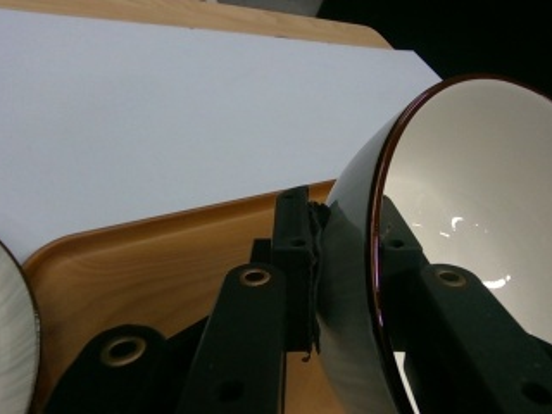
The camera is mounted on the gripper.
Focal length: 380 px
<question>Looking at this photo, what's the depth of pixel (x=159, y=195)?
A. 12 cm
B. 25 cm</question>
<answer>B. 25 cm</answer>
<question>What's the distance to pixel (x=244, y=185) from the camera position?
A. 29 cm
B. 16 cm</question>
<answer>A. 29 cm</answer>
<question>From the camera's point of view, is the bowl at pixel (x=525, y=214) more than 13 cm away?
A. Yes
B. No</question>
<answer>A. Yes</answer>
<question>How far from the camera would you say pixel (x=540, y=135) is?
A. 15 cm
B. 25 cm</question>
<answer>A. 15 cm</answer>
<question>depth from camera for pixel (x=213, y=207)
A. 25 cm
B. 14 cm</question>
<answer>A. 25 cm</answer>
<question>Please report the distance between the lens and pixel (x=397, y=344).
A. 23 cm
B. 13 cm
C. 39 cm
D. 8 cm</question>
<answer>D. 8 cm</answer>
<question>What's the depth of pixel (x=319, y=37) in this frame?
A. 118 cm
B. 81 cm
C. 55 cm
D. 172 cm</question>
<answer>C. 55 cm</answer>
